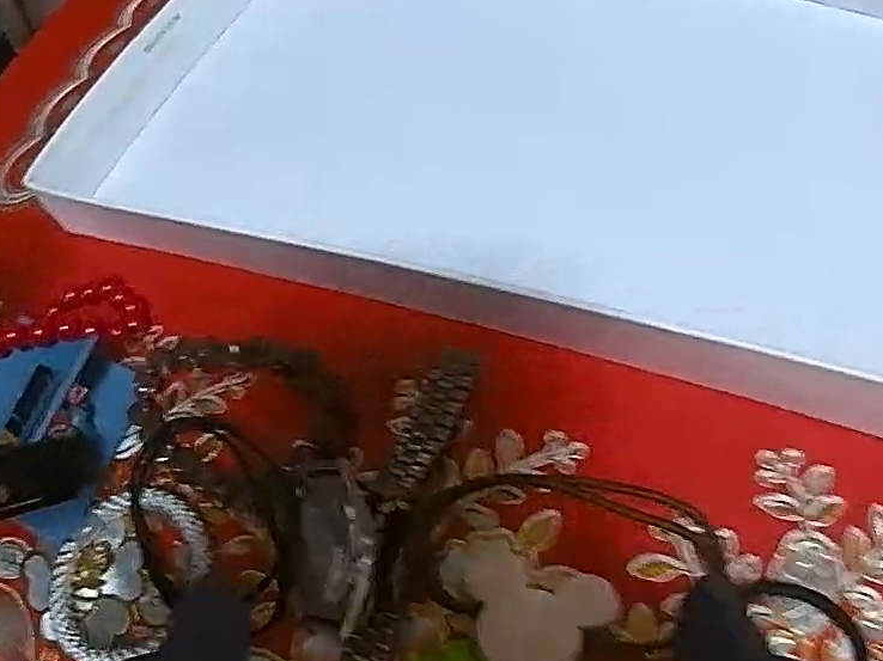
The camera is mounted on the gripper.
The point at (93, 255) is 0 cm above the table.
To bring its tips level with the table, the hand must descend 5 cm.
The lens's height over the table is 18 cm.
